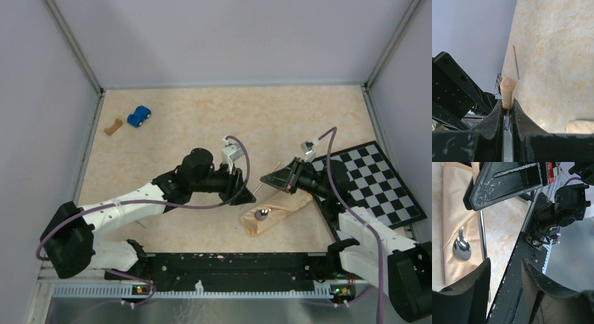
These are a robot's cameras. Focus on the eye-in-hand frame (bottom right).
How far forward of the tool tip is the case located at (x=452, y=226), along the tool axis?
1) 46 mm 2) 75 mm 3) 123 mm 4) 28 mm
3
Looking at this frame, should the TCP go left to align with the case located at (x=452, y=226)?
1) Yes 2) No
1
